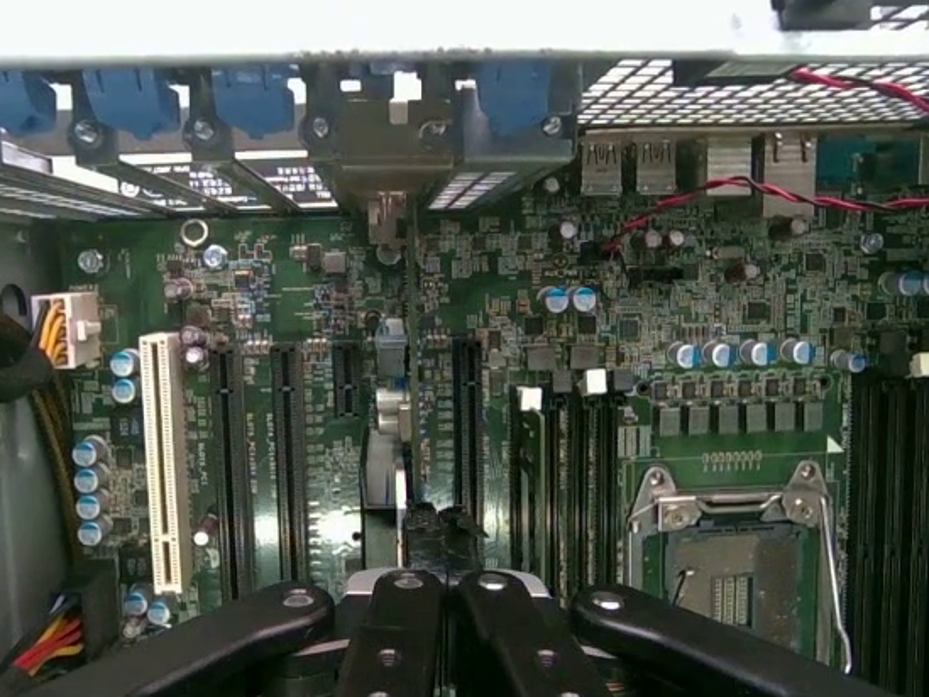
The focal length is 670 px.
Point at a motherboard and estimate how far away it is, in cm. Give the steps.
Pixel: (632, 400)
Opposite edges: (74, 385), (869, 417)
Apparent size = sqrt((869 - 74)^2 + (417 - 385)^2) = 796 px
Actual size: about 27.8 cm
Depth = focal length * actual size / apparent size = 670 * 27.8 / 796 = 23.4 cm
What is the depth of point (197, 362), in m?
0.219
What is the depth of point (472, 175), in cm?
13.4
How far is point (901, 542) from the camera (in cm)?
24.0
